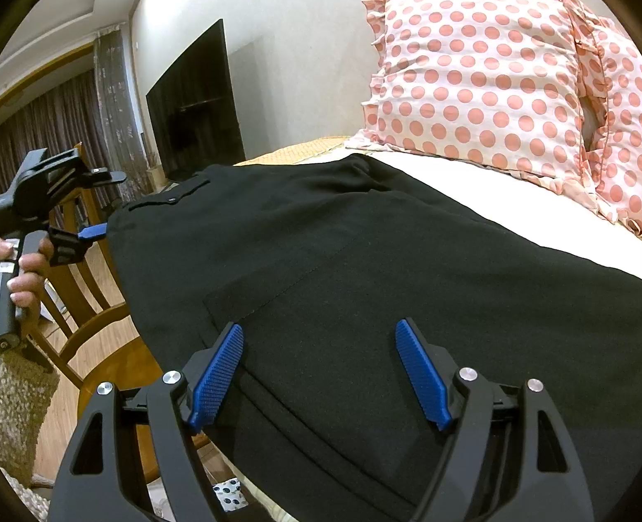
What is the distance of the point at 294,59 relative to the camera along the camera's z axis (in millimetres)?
609

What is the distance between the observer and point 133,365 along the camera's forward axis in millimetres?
395

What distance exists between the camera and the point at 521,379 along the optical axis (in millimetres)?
83

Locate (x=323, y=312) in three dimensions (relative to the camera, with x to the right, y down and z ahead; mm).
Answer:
(2, 27, 132)

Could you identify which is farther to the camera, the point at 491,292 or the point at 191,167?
the point at 191,167

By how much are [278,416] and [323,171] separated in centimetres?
23.4

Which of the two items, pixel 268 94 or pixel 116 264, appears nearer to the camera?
pixel 116 264

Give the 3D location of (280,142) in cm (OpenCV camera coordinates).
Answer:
(-14.5, -43.1, 84.6)

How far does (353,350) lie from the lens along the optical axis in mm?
113

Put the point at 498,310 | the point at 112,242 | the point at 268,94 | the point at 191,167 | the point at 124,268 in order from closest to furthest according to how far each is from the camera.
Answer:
the point at 498,310 → the point at 124,268 → the point at 112,242 → the point at 268,94 → the point at 191,167

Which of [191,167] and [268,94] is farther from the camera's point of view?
[191,167]

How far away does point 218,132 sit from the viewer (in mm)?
771

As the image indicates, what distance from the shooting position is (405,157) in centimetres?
39.6

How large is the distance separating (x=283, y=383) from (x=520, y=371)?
0.114m

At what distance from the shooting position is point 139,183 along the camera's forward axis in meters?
1.997

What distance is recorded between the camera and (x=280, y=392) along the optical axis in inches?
3.88

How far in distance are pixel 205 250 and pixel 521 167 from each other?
0.433m

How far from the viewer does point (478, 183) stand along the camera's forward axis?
0.282m

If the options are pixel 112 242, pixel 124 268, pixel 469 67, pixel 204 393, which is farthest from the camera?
pixel 469 67

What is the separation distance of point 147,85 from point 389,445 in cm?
253.2

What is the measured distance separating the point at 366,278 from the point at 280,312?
53mm

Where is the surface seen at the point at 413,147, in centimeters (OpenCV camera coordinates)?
(17.0, -20.8, 41.4)

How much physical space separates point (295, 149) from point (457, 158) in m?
0.345
